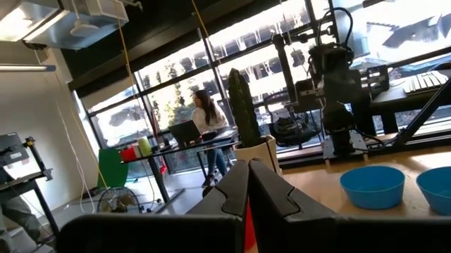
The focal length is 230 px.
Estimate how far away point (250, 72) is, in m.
3.337
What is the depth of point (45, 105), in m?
3.735
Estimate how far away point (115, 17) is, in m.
2.940
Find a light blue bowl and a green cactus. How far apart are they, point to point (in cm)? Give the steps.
Light blue bowl: pixel (371, 183), depth ≈ 50.8 cm
Green cactus: pixel (242, 105), depth ≈ 68.0 cm
Gap in the image plane ≈ 34.1 cm
Depth gap = 68.0 − 50.8 = 17.2 cm
Distance = √(gap in the image plane² + depth gap²) = √(34.1² + 17.2²) = 38.2 cm
